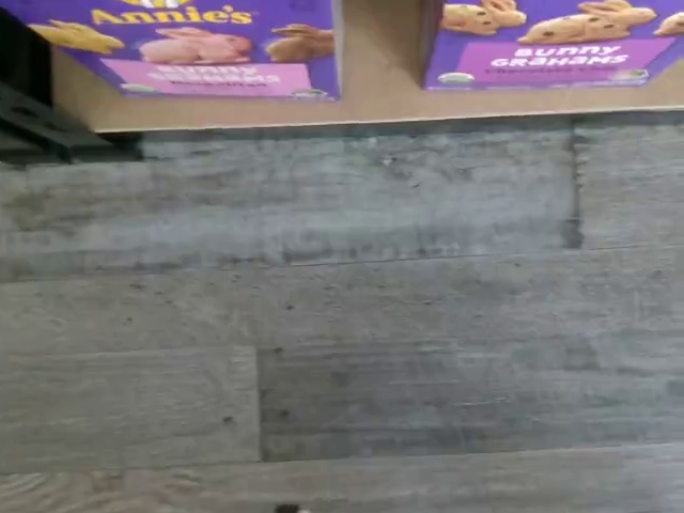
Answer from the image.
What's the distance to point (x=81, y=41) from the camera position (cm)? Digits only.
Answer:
30.4
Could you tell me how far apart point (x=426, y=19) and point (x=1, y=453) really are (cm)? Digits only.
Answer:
42.5
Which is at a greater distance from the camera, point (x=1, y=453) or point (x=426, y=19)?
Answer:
point (x=1, y=453)
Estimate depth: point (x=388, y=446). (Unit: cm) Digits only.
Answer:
47.0
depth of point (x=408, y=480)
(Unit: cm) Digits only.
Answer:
46.8
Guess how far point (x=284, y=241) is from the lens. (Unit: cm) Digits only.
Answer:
48.0
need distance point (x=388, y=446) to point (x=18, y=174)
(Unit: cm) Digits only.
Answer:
34.4
